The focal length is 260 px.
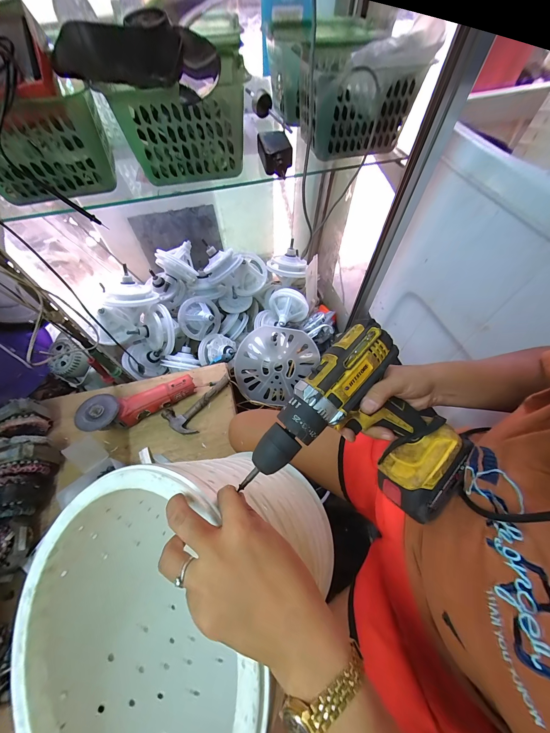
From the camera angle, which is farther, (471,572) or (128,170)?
(128,170)

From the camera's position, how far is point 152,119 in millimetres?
358

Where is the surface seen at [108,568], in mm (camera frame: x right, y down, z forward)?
(-246, 298, 387)

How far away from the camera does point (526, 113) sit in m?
0.623

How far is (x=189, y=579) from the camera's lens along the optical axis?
19.3 cm

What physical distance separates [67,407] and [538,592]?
0.958 m

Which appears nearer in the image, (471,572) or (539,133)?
(471,572)

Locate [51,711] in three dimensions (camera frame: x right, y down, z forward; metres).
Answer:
(-0.233, 0.359, 0.272)

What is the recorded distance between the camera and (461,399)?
0.317 m

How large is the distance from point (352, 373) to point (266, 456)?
120mm

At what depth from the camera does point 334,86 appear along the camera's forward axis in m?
0.384

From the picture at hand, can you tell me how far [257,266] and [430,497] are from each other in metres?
0.933

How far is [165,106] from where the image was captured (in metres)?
0.350

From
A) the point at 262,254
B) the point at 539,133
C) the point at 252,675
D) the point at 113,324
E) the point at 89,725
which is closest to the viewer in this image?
the point at 252,675

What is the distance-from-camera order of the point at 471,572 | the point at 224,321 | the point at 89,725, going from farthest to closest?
the point at 224,321 → the point at 89,725 → the point at 471,572

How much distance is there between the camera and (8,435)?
613 mm

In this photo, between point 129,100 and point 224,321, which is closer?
point 129,100

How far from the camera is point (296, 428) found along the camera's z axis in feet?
0.842

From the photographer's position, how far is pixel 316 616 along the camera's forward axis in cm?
18.6

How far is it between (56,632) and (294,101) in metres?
0.894

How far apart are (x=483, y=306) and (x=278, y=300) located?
1.990 ft

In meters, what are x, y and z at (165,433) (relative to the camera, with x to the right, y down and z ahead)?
(-0.296, 0.182, 0.706)

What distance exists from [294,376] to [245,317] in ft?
1.031
